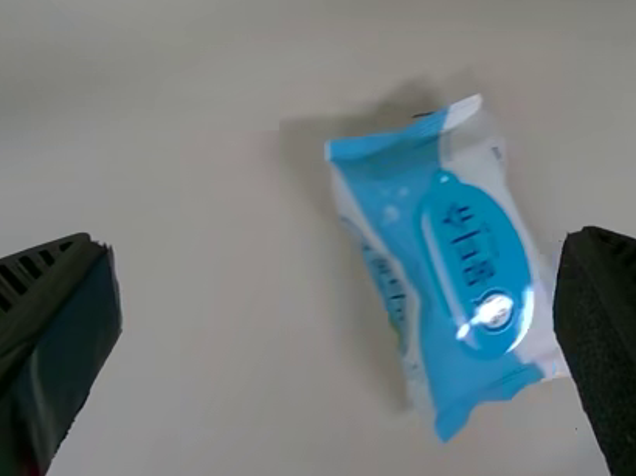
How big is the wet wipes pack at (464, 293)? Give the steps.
Actual size ≈ 13.6 cm
Edge pixels: (401, 128), (505, 399)
Apparent size = √((505 − 401)² + (399 − 128)²) = 290 px
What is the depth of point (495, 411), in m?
0.314
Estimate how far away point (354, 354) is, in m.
0.300
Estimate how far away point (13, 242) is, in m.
0.269
